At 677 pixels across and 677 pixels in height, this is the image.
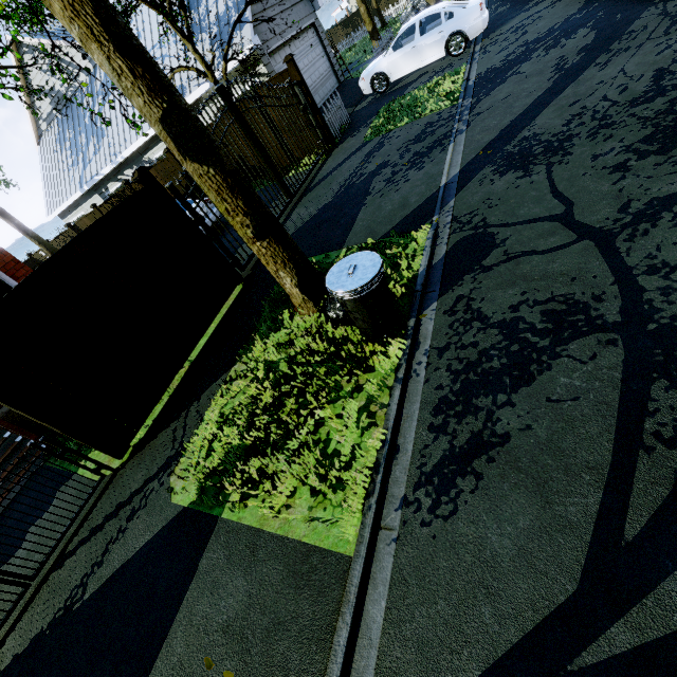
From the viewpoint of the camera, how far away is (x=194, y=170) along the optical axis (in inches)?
150

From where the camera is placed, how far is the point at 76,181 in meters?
18.3

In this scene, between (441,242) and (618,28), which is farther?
(618,28)

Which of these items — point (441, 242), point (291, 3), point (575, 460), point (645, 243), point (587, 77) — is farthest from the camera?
point (291, 3)

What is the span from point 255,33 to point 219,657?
1556 centimetres

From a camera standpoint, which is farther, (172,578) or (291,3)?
(291,3)

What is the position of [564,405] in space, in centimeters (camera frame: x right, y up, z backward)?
(178, -53, -266)

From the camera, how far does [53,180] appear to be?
19.9 metres

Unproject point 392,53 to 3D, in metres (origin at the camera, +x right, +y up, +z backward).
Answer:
(1.89, 9.91, -11.77)

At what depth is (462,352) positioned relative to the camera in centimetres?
348

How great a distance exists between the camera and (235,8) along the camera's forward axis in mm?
10969

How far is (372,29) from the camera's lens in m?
20.5

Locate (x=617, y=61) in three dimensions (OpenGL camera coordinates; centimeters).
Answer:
(475, 471, -577)

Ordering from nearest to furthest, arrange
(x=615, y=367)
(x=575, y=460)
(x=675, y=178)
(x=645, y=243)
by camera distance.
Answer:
(x=575, y=460) < (x=615, y=367) < (x=645, y=243) < (x=675, y=178)

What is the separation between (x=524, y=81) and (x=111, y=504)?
10722 mm

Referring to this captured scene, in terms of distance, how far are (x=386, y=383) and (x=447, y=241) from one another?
246 centimetres

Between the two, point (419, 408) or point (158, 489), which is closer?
point (419, 408)

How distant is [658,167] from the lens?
3.77 metres

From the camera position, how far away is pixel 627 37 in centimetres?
615

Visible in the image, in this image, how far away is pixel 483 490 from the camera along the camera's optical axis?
2.56 meters

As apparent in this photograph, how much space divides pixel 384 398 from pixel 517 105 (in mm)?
6720

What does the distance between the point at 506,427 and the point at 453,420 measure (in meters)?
0.44

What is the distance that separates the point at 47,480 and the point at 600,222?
8786 mm
